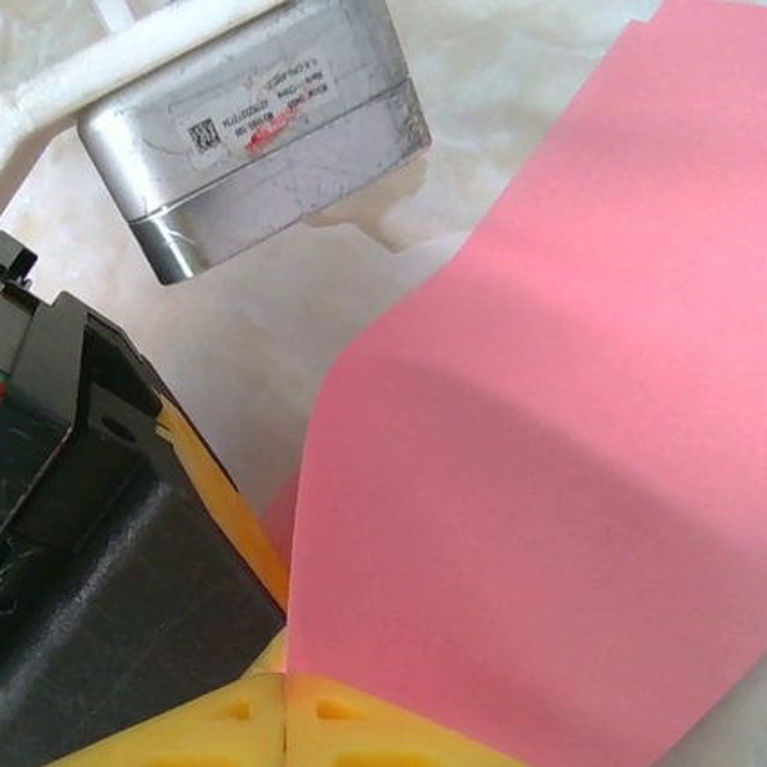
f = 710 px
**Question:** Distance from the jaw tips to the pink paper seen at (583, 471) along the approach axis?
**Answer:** 5.3 cm

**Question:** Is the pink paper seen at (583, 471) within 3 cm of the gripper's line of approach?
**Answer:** no

